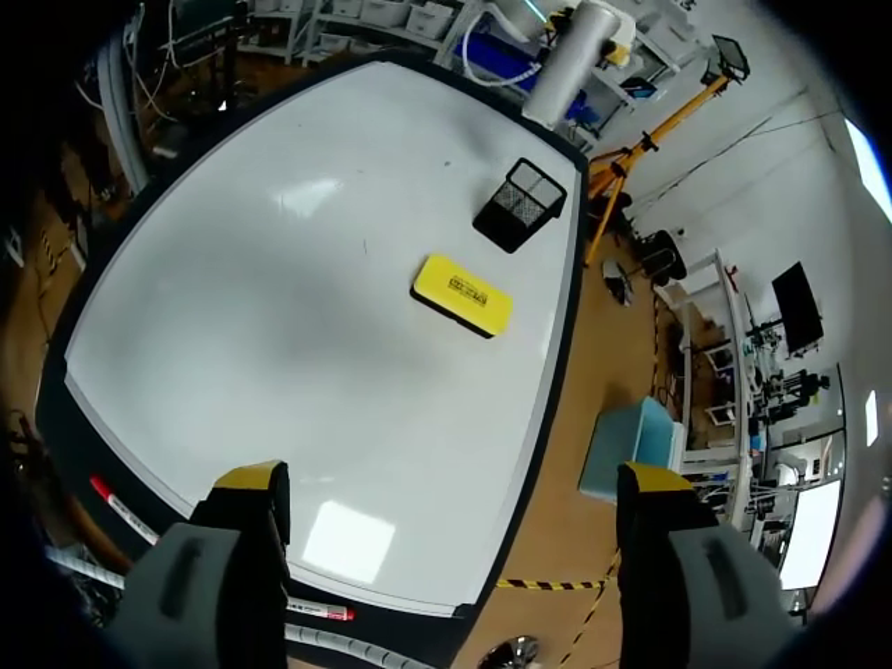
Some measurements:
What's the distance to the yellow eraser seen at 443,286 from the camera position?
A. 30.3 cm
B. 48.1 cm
A
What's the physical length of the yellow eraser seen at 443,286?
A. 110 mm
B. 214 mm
A
